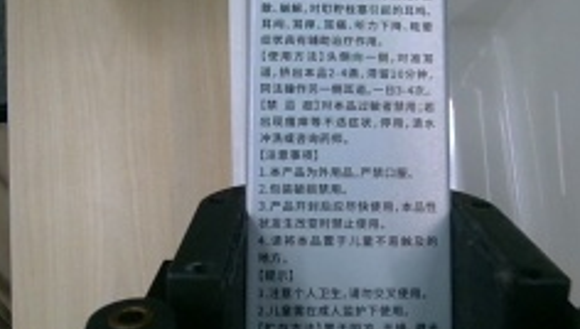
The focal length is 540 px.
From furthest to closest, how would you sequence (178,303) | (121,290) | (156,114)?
(156,114)
(121,290)
(178,303)

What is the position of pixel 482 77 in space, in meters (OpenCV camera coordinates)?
(0.128, -0.057, 0.357)

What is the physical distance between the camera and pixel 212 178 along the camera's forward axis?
34.5 centimetres

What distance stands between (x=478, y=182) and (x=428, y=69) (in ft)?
0.868

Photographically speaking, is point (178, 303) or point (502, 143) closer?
point (178, 303)

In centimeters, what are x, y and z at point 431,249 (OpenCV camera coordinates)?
(2.5, 1.5, 9.2)

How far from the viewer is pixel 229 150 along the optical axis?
0.346m

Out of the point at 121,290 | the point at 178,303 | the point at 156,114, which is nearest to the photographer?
the point at 178,303

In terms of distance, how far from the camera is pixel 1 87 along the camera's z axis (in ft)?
3.399

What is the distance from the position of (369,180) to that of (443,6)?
0.119 ft

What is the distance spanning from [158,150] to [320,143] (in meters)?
0.270

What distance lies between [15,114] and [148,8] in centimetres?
11.4

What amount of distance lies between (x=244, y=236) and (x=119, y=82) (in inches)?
11.68

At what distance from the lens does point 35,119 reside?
353 mm

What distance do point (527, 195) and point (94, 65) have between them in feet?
0.966

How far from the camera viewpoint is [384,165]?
94 millimetres

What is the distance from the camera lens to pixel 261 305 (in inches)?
3.54

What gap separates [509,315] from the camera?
0.233 ft

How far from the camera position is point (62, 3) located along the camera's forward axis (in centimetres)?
37.2

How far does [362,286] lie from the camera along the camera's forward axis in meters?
0.091

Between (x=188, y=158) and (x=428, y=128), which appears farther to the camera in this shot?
(x=188, y=158)

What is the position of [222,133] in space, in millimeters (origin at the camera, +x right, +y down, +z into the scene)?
(-44, -20, 351)

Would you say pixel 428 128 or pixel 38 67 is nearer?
pixel 428 128
